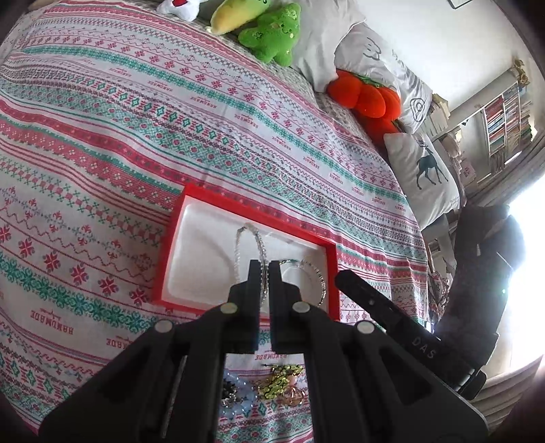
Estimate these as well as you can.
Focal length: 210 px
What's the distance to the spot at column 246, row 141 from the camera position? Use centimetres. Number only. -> 27.6
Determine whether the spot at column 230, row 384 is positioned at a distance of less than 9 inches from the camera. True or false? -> True
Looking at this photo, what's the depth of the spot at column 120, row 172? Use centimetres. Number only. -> 16.1
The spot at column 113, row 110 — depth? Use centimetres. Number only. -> 15.9
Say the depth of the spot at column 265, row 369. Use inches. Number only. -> 6.8
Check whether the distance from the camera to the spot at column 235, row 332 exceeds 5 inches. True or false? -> False
